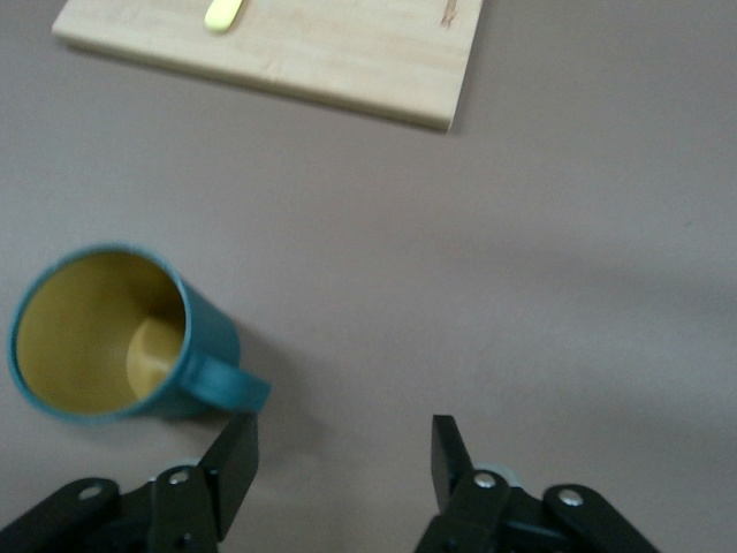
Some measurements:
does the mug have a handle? yes, the mug has a handle on its side.
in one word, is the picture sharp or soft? soft
Distance from the spot at (x=88, y=483) to the cup near (x=108, y=335)? Answer in millimeters. Roughly is fine. around 179 mm
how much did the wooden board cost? can't tell from the photo
What is the depth value of the spot at (x=235, y=522)? Answer in millimeters. Roughly is fine. around 262 mm
In this picture, how far from the camera is the cup near (x=108, y=335)? Answer in millimeters. Roughly is fine. around 264 mm
